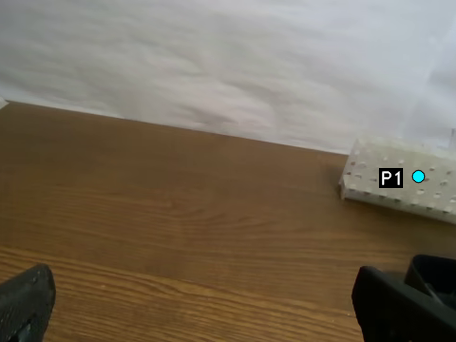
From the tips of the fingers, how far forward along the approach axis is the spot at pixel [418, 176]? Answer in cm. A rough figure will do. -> The forward distance from the fingertips along the approach axis to the spot at pixel [418, 176] is 32 cm.
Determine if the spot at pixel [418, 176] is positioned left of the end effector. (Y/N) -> N
